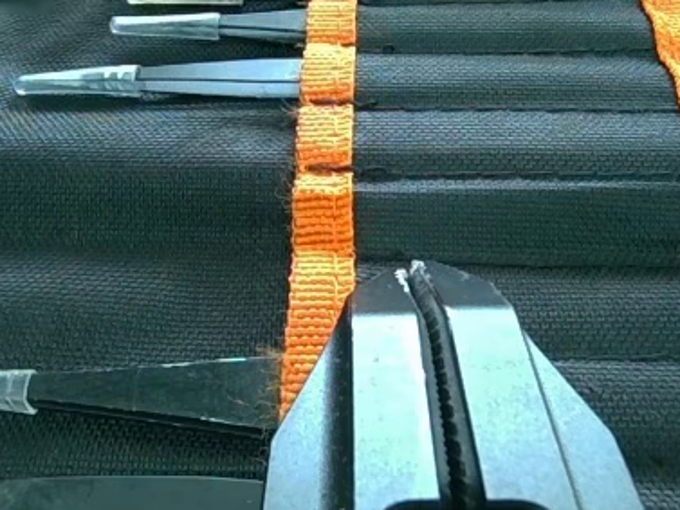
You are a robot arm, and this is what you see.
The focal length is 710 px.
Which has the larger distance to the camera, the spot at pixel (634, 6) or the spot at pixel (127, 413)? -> The spot at pixel (634, 6)
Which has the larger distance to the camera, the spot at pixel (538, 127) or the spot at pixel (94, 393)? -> The spot at pixel (538, 127)
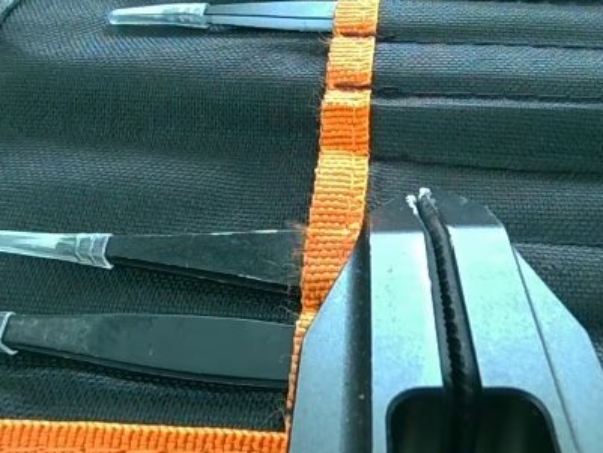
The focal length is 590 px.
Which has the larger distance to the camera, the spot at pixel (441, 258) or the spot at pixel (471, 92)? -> The spot at pixel (471, 92)
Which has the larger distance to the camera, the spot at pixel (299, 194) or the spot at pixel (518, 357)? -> The spot at pixel (299, 194)
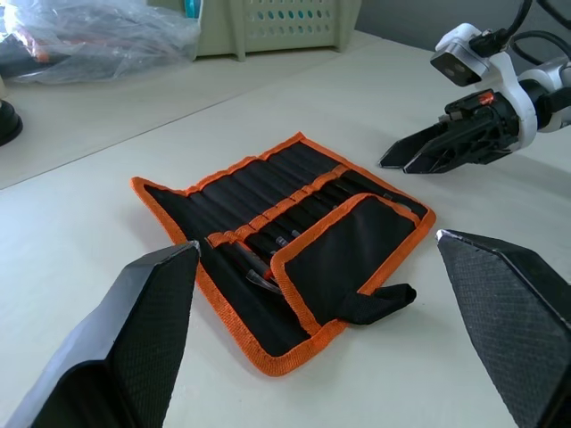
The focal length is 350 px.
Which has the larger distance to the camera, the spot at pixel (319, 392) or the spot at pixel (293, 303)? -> The spot at pixel (293, 303)
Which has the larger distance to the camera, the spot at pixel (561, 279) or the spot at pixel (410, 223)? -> The spot at pixel (410, 223)
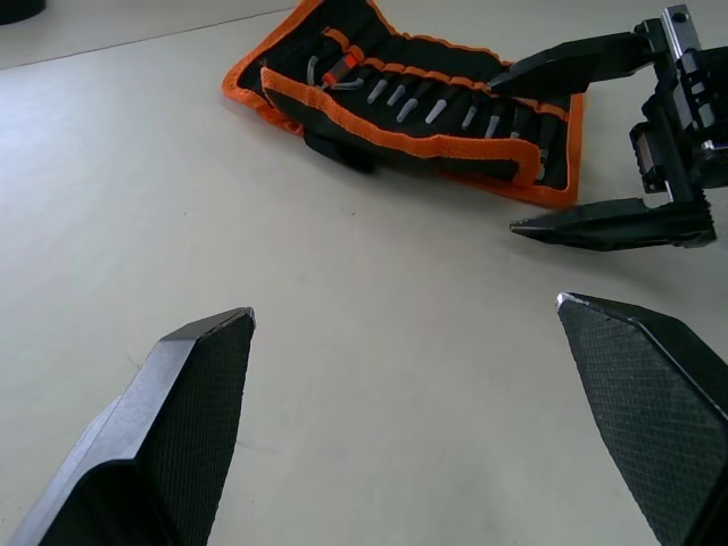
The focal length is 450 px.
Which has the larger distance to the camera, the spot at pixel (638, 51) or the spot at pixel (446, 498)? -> The spot at pixel (638, 51)
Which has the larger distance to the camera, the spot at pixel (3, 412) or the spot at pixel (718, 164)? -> The spot at pixel (718, 164)
